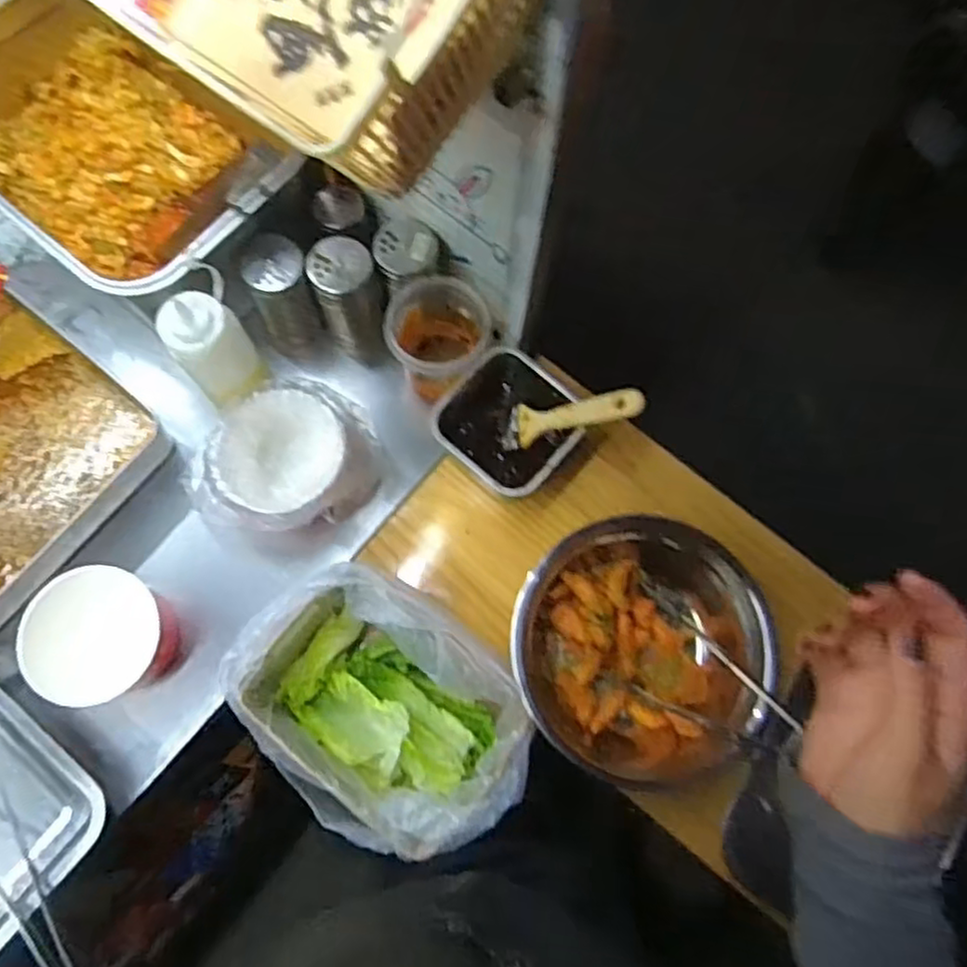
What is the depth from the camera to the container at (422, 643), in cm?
65.6
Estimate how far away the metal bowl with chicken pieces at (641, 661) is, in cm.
66.0
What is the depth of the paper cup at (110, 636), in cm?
63.2
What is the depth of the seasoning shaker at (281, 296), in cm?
72.6
